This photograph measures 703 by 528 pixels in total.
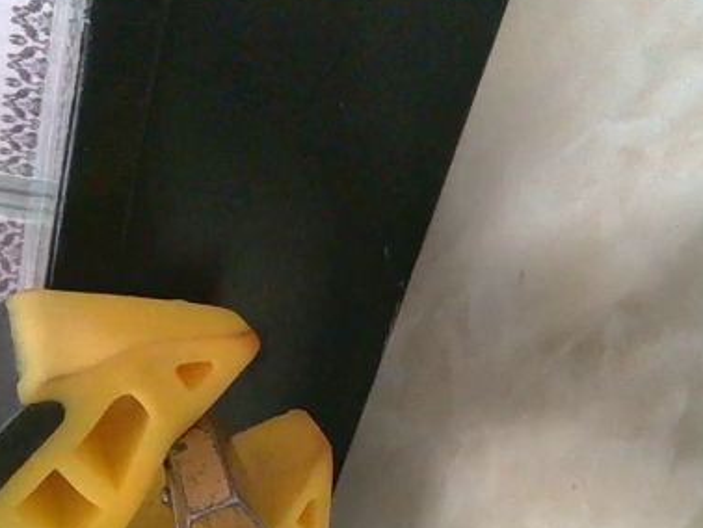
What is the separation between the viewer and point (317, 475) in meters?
0.129

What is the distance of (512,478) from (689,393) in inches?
1.61

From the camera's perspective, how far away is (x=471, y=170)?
0.169m

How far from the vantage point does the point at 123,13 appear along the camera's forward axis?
0.133 meters

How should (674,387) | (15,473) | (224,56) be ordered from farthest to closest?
(224,56), (674,387), (15,473)

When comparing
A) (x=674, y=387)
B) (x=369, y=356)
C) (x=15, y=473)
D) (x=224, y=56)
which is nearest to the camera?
(x=15, y=473)

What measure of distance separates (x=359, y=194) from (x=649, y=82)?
6.3cm

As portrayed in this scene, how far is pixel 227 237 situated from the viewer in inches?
6.25

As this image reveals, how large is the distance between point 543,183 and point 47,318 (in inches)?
3.72

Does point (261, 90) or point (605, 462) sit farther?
point (261, 90)

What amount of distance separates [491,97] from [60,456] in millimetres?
118

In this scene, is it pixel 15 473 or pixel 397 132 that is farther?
pixel 397 132

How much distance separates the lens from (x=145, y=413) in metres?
0.102

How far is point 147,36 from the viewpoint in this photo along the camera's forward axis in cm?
13.6

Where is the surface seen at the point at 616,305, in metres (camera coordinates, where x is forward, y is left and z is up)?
(0.126, -0.043, -0.007)

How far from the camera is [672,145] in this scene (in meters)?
0.122

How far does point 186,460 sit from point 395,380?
0.284ft

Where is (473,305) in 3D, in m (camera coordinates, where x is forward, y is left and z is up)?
(0.160, -0.025, -0.009)

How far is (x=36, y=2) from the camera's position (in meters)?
0.610

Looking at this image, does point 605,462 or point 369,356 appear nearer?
point 605,462

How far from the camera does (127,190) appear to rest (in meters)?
0.146

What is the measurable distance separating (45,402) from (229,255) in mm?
74

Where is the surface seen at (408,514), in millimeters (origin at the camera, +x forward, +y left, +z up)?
(169, -13, -58)
